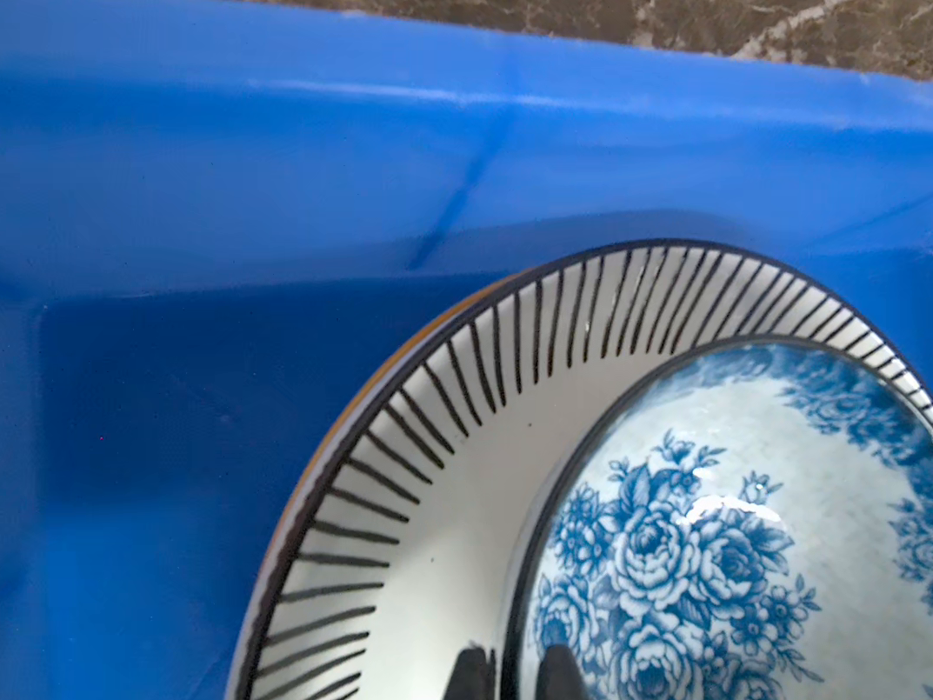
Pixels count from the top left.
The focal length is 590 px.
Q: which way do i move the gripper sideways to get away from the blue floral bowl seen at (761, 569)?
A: left
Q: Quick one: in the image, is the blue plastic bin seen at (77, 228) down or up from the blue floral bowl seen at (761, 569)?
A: up
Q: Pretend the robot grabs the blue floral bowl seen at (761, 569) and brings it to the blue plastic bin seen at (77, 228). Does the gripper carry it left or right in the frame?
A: left
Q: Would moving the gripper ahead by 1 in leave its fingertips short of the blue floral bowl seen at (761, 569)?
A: yes
